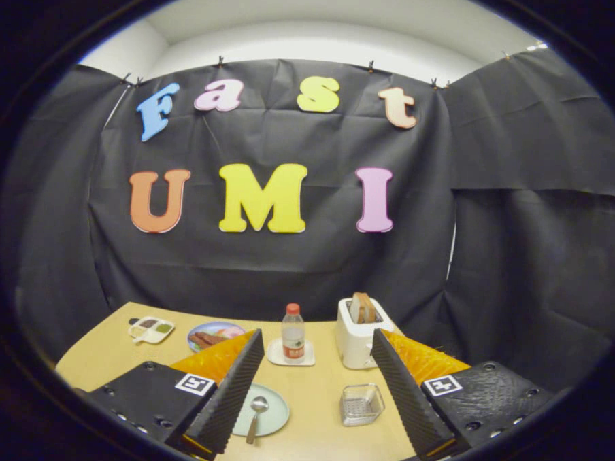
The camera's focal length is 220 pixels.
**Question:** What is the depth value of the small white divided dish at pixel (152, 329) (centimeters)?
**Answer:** 55.3

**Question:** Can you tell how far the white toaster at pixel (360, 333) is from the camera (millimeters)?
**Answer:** 461

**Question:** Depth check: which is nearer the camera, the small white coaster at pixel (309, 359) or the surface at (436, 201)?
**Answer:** small white coaster at pixel (309, 359)

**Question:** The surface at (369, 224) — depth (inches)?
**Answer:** 35.8

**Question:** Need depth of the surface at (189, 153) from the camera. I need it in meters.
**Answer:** 0.811

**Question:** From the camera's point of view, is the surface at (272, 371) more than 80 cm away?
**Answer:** No

